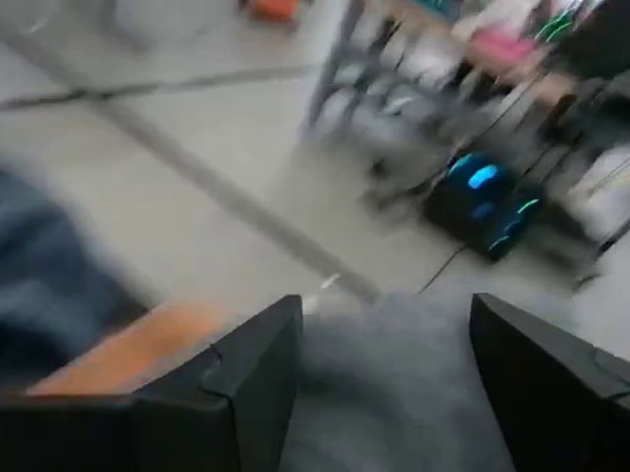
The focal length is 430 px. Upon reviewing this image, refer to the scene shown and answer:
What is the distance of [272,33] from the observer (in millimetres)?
3757

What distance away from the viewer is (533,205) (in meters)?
1.98

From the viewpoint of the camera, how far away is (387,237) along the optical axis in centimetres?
204.1

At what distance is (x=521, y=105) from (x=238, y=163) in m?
1.55

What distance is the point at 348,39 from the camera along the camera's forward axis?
2387mm

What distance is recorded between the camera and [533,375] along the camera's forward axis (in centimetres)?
7.3

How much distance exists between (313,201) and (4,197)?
5.884 feet

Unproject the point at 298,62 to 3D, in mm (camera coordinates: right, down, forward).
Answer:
(-128, -1410, 3463)

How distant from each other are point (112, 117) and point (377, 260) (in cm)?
136.5

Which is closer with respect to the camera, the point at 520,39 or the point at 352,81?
the point at 520,39

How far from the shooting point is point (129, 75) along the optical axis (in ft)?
7.62

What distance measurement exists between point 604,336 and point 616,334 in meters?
0.11

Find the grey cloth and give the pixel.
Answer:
(379, 413)

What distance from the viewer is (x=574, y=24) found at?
2175 millimetres

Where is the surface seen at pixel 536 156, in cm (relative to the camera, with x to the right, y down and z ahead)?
(117.8, -42.3, 218.1)

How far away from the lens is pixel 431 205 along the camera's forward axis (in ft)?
7.21

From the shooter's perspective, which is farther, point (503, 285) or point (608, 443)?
point (503, 285)
